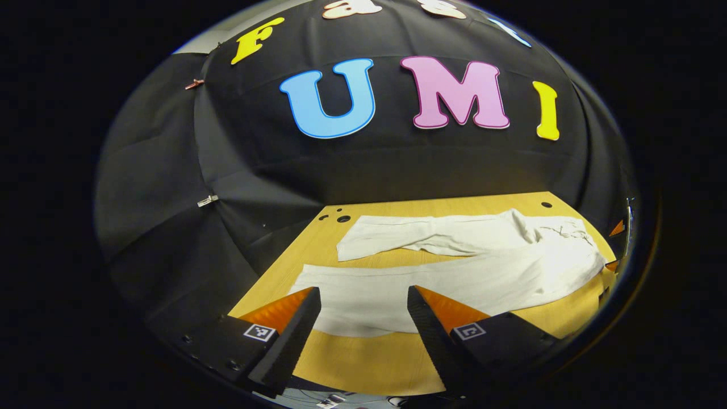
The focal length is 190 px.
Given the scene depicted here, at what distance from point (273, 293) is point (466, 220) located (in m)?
0.600

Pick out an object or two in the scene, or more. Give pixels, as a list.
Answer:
- wooden table (363,363)

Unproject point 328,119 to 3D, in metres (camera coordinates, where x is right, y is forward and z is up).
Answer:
(-0.115, 0.532, 0.336)

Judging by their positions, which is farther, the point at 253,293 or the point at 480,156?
the point at 480,156

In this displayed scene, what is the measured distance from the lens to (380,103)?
1.573 ft

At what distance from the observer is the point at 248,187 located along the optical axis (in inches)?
27.87

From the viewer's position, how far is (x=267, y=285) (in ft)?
1.306

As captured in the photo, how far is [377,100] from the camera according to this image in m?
0.474

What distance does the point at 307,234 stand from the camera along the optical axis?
0.637m

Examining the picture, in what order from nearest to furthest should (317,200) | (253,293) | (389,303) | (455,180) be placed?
(389,303)
(253,293)
(455,180)
(317,200)

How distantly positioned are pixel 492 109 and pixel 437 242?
1.705 feet

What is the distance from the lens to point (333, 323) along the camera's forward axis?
277 mm

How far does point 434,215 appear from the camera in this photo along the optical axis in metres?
0.593

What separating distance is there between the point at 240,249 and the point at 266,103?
73.8 cm

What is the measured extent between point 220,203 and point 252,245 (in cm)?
27.7

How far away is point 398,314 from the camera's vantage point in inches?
10.84

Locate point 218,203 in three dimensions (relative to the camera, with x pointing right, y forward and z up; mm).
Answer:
(-648, 625, 27)

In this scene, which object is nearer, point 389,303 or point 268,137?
point 389,303
